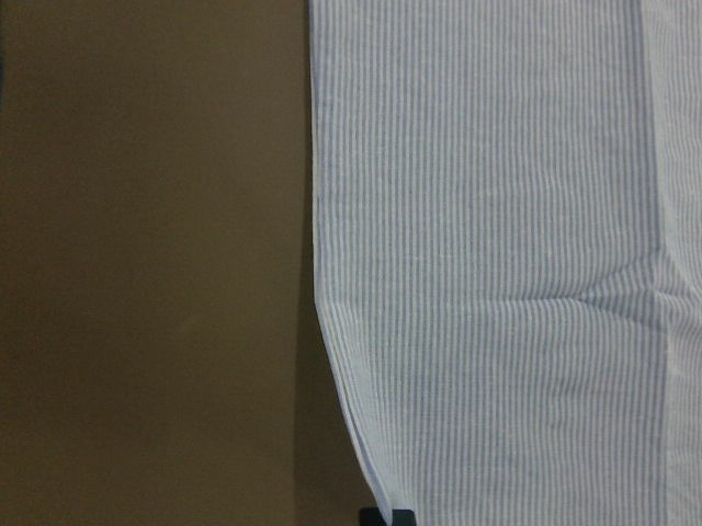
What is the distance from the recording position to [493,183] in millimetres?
189

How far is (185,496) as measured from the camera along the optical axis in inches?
6.51

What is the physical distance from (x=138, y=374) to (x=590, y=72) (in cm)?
19.9

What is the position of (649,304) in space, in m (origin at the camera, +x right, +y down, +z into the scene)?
(0.113, 0.014, 0.193)

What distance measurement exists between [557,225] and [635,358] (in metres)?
0.059

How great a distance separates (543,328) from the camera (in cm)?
18.8

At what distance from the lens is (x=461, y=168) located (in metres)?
0.187

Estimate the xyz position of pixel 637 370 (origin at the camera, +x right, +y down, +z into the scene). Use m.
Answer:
(0.108, 0.040, 0.192)

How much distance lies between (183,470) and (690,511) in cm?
18.9

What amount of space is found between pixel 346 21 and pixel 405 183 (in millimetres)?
62

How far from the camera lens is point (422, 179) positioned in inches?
7.25

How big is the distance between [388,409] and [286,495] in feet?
0.146

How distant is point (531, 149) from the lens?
19.2cm

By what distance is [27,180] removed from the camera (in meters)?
0.162

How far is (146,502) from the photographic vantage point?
0.535 feet

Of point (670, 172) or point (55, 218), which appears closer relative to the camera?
point (55, 218)

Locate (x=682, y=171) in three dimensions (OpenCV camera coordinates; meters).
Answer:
(0.132, -0.038, 0.203)

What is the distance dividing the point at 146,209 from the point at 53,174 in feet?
0.101

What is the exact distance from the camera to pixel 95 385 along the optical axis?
0.532ft

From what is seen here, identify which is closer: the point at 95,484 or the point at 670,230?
the point at 95,484

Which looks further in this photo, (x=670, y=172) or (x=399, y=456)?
(x=670, y=172)
